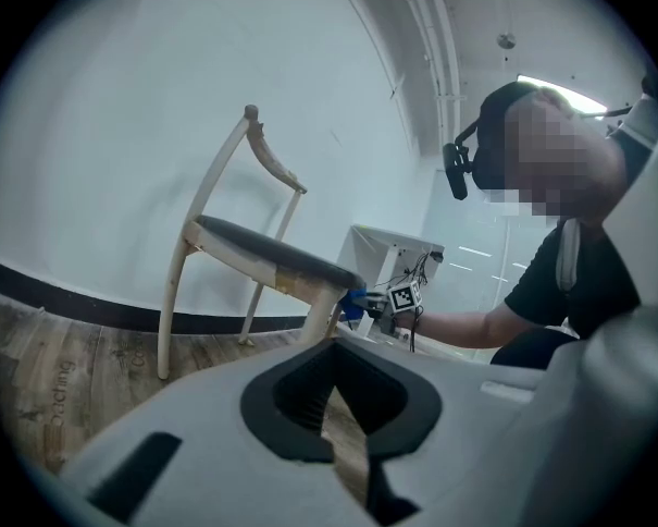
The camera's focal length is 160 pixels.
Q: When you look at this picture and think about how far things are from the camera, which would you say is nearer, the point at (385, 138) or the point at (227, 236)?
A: The point at (227, 236).
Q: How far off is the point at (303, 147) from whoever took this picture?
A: About 643 mm.
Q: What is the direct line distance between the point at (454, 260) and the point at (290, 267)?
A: About 2255 mm.
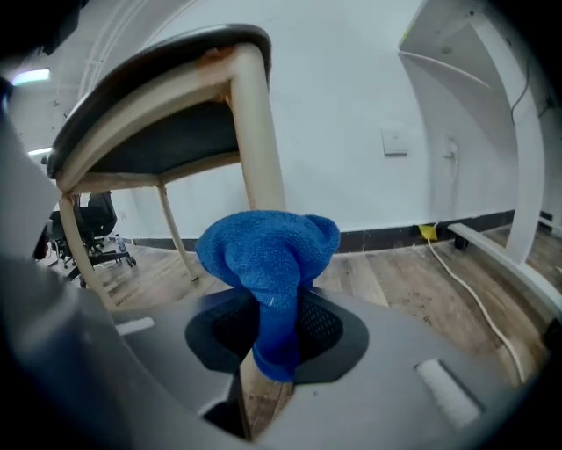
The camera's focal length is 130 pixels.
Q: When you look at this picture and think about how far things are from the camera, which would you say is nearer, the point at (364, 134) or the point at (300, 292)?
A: The point at (300, 292).
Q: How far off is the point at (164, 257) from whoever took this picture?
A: About 689 mm.
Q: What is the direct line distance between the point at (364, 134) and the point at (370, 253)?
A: About 405 mm.
